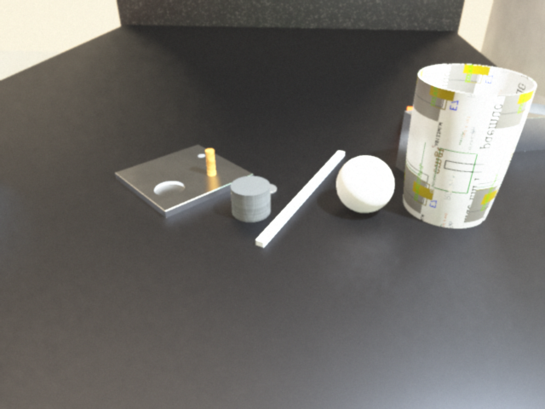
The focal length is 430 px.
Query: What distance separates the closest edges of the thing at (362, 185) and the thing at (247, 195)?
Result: 6.7 centimetres.
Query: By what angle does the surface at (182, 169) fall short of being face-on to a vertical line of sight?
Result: 0 degrees.
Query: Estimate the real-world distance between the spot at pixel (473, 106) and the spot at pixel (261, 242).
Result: 21.2 centimetres.
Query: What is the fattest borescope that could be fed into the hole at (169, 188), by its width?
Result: 3.2 centimetres.
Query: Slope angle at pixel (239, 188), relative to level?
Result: 1 degree.
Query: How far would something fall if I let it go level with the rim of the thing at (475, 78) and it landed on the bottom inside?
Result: 12.9 centimetres.
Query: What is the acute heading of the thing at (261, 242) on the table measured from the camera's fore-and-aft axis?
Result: 28 degrees.
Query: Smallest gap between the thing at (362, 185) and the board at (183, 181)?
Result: 10.3 centimetres.
